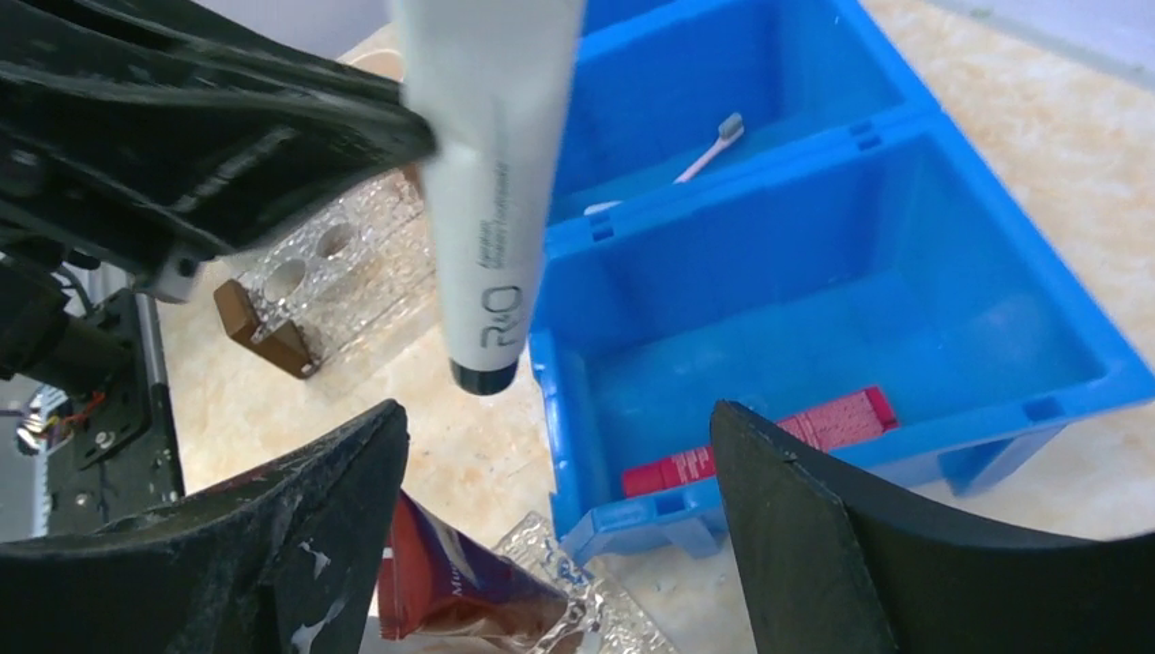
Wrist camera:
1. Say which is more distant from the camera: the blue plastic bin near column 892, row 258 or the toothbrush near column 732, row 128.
toothbrush
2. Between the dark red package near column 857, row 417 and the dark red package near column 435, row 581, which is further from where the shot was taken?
dark red package near column 857, row 417
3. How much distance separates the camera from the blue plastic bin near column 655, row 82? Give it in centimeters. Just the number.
40.5
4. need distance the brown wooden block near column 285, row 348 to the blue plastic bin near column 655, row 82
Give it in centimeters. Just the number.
33.3
